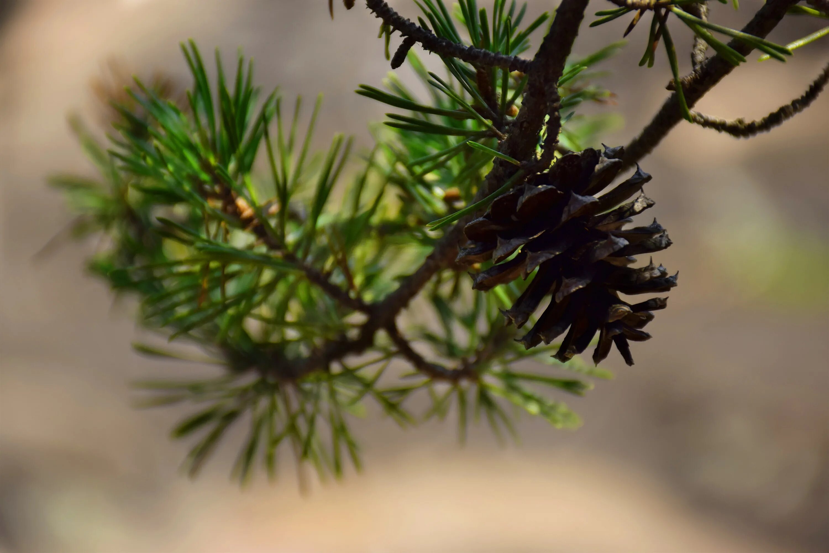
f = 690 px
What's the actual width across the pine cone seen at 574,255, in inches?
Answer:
Roughly 1.6 in
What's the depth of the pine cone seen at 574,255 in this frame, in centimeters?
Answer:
Roughly 13.8 cm
